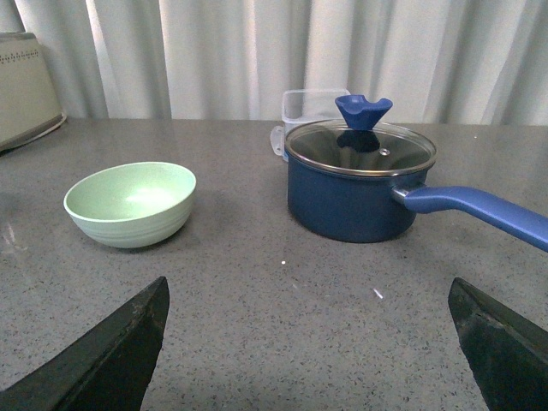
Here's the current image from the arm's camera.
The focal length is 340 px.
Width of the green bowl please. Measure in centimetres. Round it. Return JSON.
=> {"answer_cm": 12}
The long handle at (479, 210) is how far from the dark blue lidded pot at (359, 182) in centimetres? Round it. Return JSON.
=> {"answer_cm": 11}
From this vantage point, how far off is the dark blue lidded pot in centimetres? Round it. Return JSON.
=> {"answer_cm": 34}
